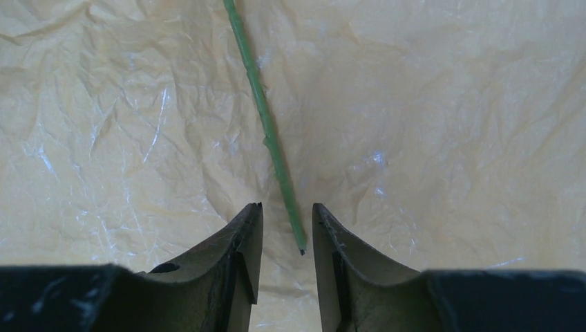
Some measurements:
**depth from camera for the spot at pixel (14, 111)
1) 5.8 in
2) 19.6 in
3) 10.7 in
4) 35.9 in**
1) 5.8 in

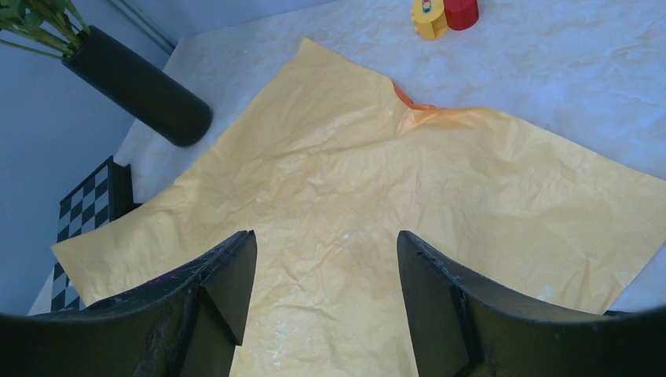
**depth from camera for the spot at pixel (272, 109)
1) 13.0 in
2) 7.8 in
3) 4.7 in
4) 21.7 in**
4) 21.7 in

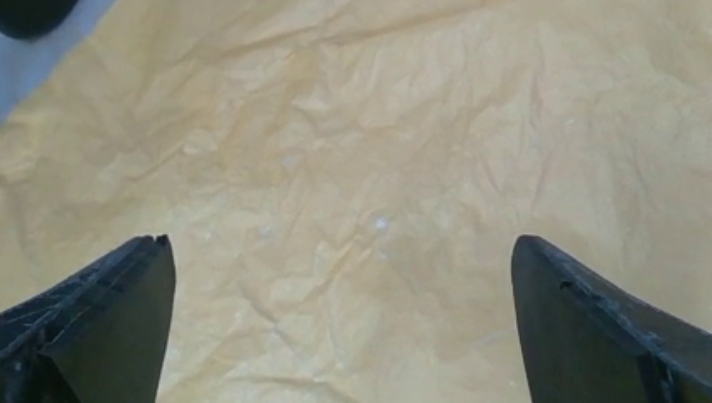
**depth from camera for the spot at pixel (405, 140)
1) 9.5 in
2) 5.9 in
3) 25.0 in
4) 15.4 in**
4) 15.4 in

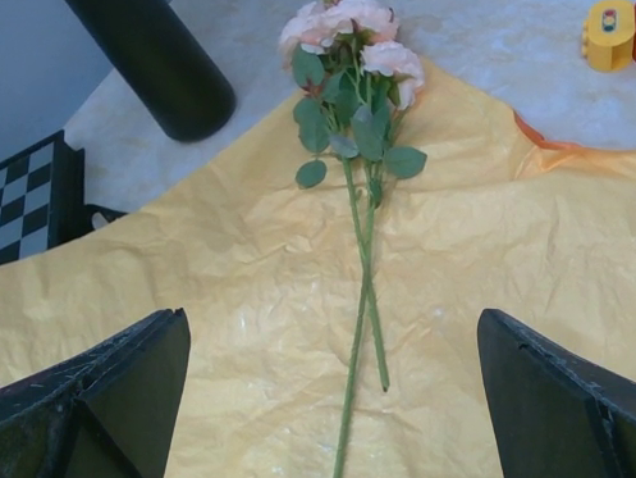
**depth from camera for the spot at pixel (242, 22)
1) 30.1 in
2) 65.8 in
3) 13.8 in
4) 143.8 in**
1) 30.1 in

